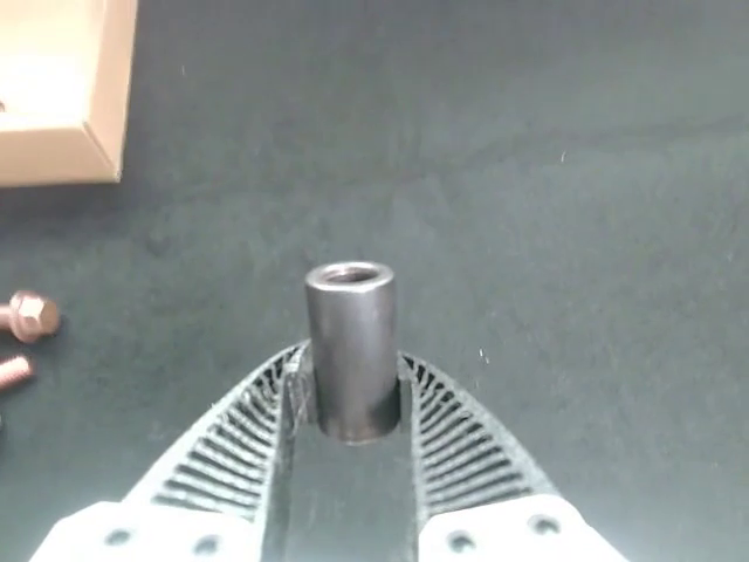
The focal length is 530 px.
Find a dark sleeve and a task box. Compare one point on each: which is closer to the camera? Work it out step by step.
Dark sleeve: pixel (350, 341), depth ≈ 11.1 cm
Task box: pixel (59, 94), depth ≈ 29.2 cm
Compare the depths: 11.1 < 29.2
Closer: dark sleeve
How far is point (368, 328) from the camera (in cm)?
11.0
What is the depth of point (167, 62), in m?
0.313
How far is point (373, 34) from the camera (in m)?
0.330
